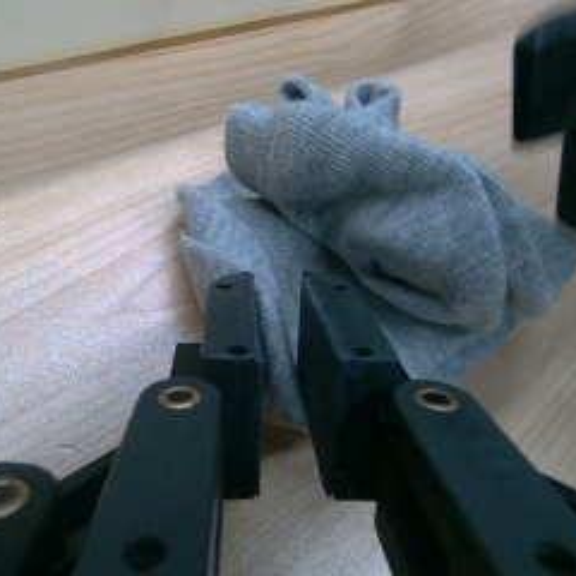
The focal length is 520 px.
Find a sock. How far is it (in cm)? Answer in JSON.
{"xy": [390, 217], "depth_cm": 9.8}
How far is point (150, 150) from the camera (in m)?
0.150
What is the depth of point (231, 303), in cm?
8.9
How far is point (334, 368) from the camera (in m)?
0.075
